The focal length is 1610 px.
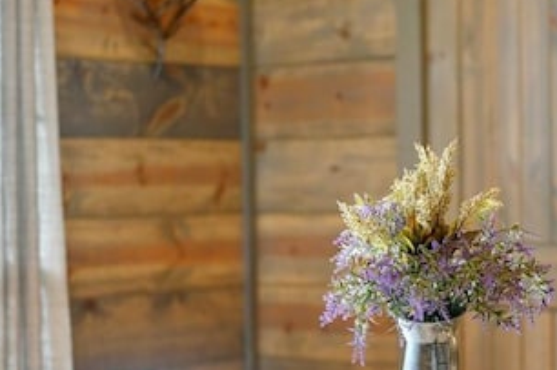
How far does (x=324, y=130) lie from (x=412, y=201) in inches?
88.4

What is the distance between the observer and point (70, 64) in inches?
176

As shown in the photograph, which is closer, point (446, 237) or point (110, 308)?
point (446, 237)

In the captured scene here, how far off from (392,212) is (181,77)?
228 cm

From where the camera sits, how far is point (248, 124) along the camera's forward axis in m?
5.00

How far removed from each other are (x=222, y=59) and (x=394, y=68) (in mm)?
583

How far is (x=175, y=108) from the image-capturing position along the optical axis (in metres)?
4.77

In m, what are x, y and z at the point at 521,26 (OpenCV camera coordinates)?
(0.66, -0.43, 4.34)

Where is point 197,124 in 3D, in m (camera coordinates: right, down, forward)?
(-0.24, -0.18, 4.85)

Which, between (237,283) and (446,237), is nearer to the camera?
(446,237)

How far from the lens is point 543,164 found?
4307 mm

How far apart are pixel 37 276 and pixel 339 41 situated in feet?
3.84

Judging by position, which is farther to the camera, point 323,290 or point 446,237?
point 323,290

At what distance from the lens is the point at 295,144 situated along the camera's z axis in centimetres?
489

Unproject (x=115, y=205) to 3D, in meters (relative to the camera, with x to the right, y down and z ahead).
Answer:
(-0.46, 0.06, 4.59)

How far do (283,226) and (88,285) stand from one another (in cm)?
70

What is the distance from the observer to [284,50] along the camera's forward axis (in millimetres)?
4902

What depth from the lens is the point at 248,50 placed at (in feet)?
16.3

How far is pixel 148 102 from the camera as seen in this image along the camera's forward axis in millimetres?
4683

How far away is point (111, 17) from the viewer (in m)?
4.57

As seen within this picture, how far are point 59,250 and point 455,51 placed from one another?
1219mm
